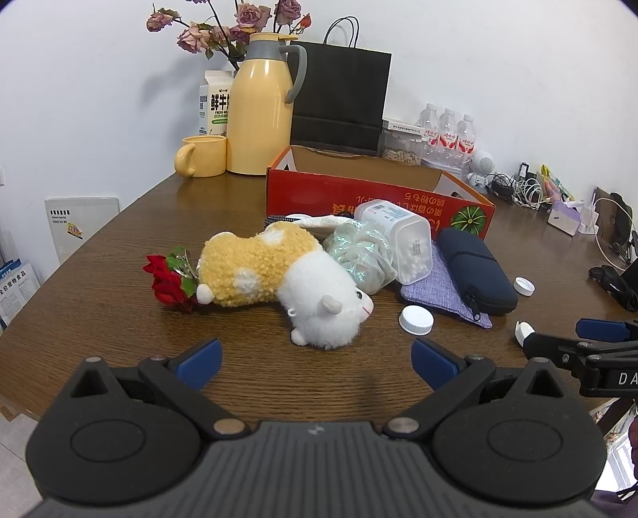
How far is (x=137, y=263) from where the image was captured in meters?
0.274

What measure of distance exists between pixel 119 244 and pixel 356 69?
63.9cm

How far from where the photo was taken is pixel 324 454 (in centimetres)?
5.1

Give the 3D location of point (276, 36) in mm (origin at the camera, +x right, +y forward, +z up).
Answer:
(-83, 464, 462)

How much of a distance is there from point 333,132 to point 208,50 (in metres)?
0.372

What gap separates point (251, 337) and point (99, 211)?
1017 mm

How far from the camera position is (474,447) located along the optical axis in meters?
0.047

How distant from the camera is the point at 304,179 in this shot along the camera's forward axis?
0.367m

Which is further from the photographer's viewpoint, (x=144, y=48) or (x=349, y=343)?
(x=144, y=48)

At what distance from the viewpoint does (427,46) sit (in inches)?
25.47

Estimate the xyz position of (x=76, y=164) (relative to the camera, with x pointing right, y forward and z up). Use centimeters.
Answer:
(-87.2, 76.6, 36.8)

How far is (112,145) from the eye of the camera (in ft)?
2.472

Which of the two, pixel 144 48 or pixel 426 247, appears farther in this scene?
pixel 144 48

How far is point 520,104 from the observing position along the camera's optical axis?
0.713m

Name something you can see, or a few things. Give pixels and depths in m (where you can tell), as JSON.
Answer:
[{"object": "yellow mug", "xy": [201, 156], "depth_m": 0.533}, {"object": "red cardboard box", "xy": [374, 199]}, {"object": "red rose", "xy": [170, 284], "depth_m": 0.199}, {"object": "shiny bag", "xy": [359, 254], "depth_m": 0.243}, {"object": "yellow jug", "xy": [260, 107], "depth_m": 0.519}, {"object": "navy zip case", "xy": [474, 269], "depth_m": 0.284}]

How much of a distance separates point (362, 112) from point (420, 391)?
0.665 meters

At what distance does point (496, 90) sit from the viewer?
698 mm

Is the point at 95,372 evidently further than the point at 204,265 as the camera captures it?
No
